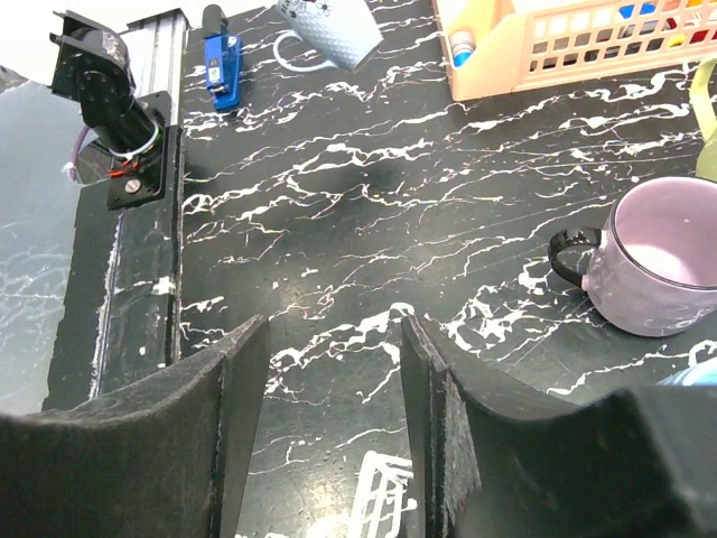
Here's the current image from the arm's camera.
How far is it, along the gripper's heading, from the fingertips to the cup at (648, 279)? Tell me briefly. Roughly 0.084 metres.
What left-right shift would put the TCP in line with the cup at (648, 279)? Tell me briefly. Maybe 0.189 metres right.
